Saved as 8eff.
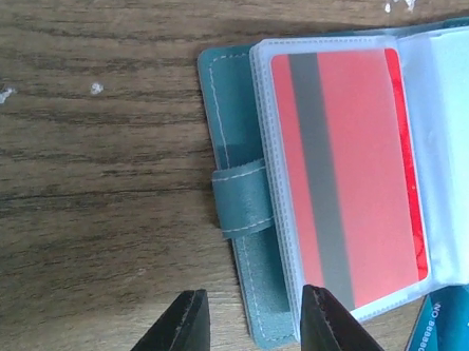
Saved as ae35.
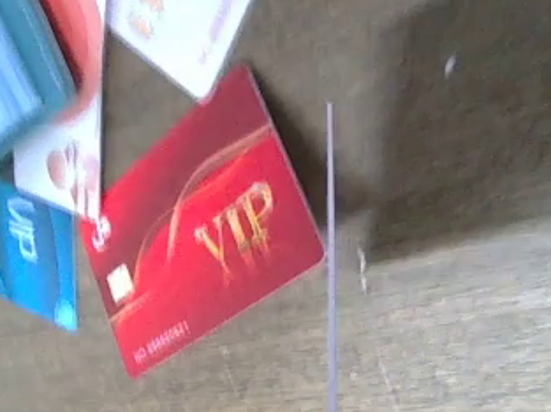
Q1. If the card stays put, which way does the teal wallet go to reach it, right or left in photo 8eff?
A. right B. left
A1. A

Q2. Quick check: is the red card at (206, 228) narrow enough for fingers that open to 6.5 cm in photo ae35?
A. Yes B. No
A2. A

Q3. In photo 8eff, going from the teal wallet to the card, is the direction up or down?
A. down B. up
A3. B

